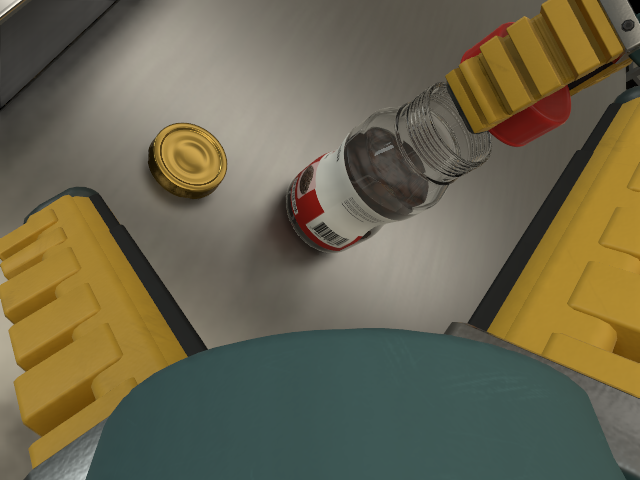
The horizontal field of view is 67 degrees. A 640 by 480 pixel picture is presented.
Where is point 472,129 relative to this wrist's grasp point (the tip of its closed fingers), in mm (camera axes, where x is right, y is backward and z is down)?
(71, -127, -45)

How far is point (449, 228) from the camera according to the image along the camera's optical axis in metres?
0.528

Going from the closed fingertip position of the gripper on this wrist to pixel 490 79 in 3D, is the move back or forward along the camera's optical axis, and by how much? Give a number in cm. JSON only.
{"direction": "forward", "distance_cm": 11.9}

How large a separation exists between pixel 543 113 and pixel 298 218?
0.203 meters

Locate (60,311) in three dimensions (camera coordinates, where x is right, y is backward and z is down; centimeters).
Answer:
(-4.5, -8.3, 1.2)

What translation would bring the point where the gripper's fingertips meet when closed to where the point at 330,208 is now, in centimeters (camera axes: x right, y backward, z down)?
(0.2, -25.4, -1.3)

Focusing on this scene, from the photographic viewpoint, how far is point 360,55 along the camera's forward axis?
0.537m

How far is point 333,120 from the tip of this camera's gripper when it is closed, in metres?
0.379

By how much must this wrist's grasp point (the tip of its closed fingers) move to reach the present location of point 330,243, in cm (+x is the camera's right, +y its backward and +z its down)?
(0.3, -28.1, 1.4)

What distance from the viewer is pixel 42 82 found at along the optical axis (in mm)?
335

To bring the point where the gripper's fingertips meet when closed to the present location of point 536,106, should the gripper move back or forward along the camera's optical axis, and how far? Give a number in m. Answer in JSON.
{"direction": "forward", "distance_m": 0.135}

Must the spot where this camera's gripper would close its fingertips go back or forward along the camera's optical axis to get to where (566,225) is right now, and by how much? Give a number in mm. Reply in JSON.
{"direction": "back", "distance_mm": 44}

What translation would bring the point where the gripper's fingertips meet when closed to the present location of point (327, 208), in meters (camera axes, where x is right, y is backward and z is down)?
(0.000, -0.255, -0.013)

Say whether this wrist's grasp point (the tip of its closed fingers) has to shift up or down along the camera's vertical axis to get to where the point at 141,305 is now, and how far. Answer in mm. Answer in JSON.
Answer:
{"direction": "down", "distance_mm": 22}

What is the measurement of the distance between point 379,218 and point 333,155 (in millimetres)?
62

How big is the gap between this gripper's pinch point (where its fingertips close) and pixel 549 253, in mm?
56

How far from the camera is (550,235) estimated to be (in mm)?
74

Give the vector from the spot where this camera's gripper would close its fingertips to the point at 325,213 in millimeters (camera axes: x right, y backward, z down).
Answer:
(-1, -258, -9)

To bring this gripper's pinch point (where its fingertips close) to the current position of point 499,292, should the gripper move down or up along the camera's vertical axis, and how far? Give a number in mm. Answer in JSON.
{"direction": "down", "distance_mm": 19}

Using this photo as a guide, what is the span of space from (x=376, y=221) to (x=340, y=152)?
0.189 ft
